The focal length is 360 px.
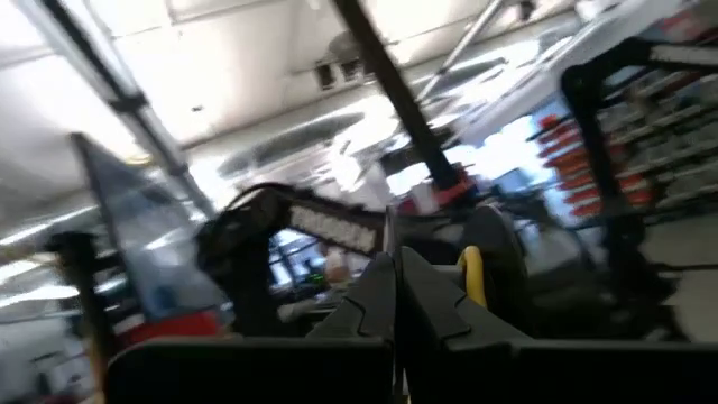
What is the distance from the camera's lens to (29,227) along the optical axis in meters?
3.658

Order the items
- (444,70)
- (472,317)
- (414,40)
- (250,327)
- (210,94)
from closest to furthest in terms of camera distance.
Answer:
(472,317) → (250,327) → (210,94) → (414,40) → (444,70)

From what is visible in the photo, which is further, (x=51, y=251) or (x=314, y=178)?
(x=314, y=178)

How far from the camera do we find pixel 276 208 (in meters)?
0.376

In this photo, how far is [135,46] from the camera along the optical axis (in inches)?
101.46

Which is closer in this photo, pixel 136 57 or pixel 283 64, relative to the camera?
pixel 136 57

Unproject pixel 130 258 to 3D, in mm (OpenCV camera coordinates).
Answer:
(-469, 108, 731)

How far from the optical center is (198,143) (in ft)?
12.933

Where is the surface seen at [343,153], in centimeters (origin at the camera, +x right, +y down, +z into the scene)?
(-24.9, -73.0, 507.4)

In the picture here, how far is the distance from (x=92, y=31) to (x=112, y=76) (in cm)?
29.0

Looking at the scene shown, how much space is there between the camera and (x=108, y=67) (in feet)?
5.743

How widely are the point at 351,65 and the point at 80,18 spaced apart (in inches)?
106.32

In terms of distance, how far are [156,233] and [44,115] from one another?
8.838 ft

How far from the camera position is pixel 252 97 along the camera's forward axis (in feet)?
12.064

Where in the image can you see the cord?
[471, 275]

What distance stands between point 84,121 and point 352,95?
2.627m

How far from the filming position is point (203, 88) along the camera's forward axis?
128.05 inches

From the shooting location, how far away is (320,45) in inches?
135.59
